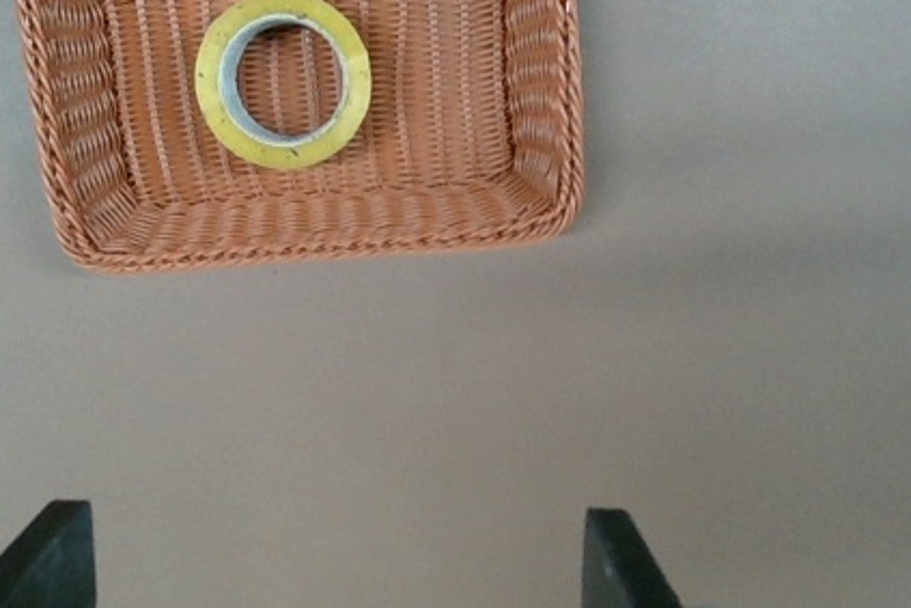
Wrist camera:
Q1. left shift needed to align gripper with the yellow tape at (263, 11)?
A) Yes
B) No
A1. A

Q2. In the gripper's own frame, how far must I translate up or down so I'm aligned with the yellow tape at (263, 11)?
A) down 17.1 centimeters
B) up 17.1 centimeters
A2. B

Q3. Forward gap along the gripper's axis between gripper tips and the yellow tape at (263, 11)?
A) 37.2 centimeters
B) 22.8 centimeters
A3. A

